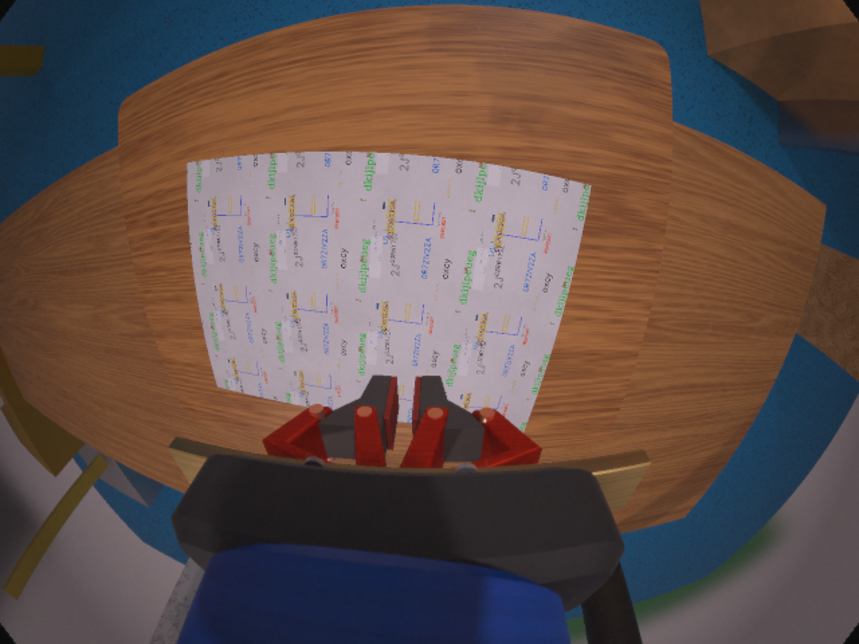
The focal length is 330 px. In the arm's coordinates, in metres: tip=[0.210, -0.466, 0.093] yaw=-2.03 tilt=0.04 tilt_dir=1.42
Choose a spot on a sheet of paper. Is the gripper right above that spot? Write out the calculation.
Sheet of paper: at (381, 275)
Going straight down, the gripper lands at: (426, 289)
Offset right in the image ≈ -0.030 m
Offset up in the image ≈ 0.010 m
Image right, in the arm's axes = (cos(yaw), sin(yaw)) = (cos(-2.03), sin(-2.03)) = (-0.443, -0.896)
Image up, in the arm's axes = (-sin(yaw), cos(yaw)) = (0.896, -0.443)
Move = offset right × image right + offset up × image up = -0.030 × (-0.443, -0.896) + 0.010 × (0.896, -0.443) = (0.022, 0.022) m
New position = tip + move = (0.210, -0.466) + (0.022, 0.022) = (0.232, -0.444) m
Distance to move = √(0.022² + 0.022²) = 0.031 m
Lined up (within 0.02 m)? 0.031 ≥ 0.02, so no
